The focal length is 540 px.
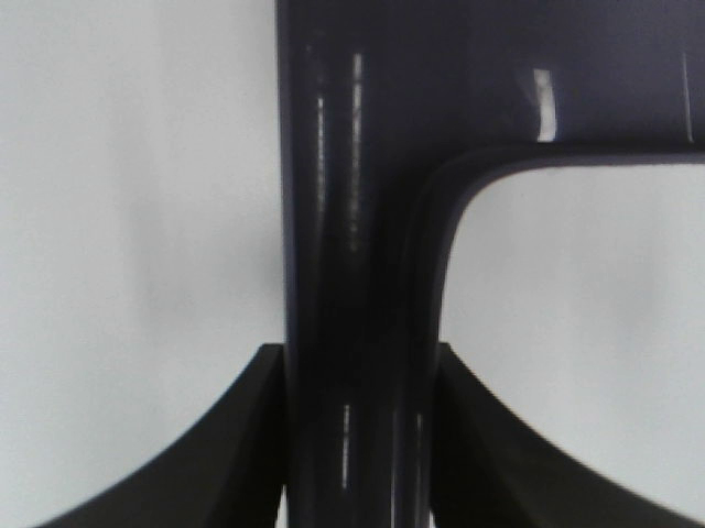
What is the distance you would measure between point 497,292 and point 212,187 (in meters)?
0.105

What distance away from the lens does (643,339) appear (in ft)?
0.647

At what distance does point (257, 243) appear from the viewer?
185mm

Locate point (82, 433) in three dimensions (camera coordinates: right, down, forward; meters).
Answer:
(-0.095, 0.069, 0.195)

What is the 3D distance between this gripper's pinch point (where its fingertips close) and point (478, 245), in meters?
0.086

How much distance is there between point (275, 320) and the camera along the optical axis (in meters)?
0.191

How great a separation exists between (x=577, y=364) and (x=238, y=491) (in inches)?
6.33

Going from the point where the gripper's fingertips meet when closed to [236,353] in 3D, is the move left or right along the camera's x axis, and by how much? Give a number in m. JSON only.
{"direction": "left", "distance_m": 0.040}

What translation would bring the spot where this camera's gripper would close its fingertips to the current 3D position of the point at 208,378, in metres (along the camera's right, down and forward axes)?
(-0.050, 0.018, 0.073)

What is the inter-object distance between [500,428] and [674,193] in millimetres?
144

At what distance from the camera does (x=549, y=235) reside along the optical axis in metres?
0.189

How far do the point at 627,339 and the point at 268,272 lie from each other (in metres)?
0.130

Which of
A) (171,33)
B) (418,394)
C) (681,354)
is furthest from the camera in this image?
(681,354)

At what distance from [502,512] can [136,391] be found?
0.528ft

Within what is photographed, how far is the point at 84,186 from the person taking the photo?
0.585 feet

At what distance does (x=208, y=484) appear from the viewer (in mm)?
69

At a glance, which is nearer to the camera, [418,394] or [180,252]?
[418,394]

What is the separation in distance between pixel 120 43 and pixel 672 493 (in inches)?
10.00

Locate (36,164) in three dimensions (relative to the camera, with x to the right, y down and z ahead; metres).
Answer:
(-0.101, -0.024, 0.176)

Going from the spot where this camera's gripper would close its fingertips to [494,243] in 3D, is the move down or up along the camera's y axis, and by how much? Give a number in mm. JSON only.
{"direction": "up", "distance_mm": 31}

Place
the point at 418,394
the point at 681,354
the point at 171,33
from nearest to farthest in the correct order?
the point at 418,394
the point at 171,33
the point at 681,354

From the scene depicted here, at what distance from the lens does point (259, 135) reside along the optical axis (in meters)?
0.177

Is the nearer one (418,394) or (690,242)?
(418,394)

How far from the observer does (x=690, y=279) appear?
0.193m

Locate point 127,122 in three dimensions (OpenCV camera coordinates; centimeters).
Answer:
(-7.1, -3.8, 17.5)

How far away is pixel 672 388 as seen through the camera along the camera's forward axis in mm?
201

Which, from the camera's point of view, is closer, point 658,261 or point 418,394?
point 418,394
